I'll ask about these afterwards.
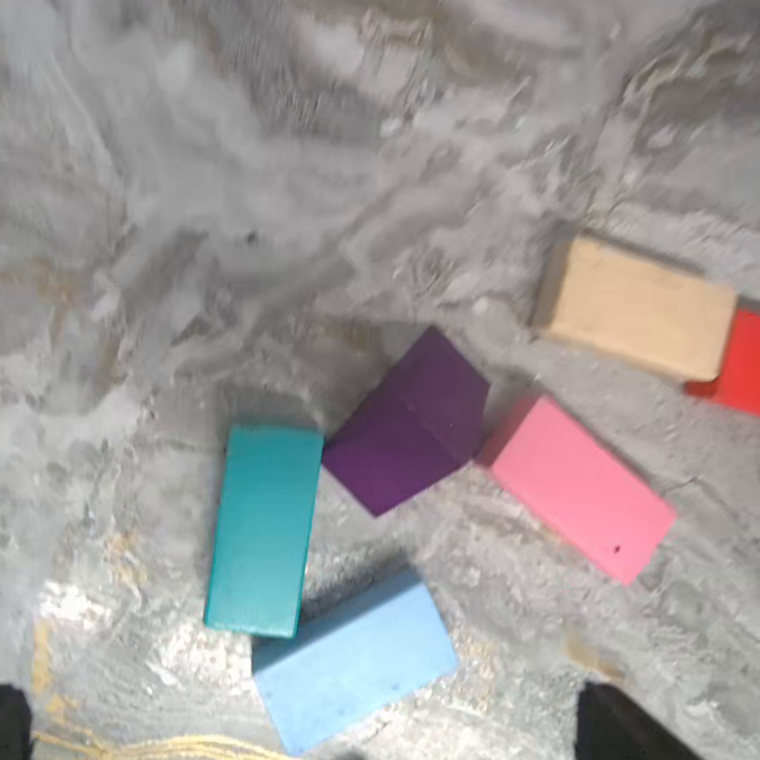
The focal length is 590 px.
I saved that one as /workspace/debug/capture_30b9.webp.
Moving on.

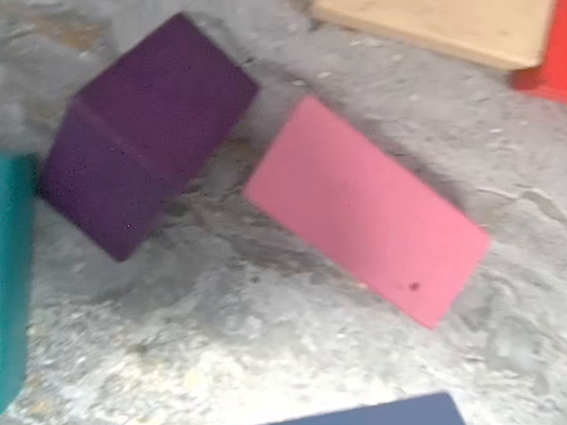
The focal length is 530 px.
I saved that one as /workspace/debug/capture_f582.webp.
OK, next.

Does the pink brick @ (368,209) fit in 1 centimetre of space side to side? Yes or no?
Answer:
no
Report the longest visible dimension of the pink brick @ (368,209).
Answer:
about 6.1 centimetres
